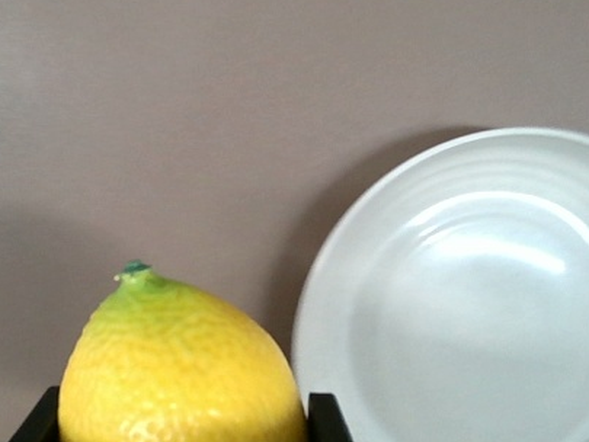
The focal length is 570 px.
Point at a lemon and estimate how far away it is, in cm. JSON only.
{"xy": [182, 423], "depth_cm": 12.3}
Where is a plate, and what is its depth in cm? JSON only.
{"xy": [492, 324], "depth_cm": 26.9}
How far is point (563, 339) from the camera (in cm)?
27.0
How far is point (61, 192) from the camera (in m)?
0.263
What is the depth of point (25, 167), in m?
0.261
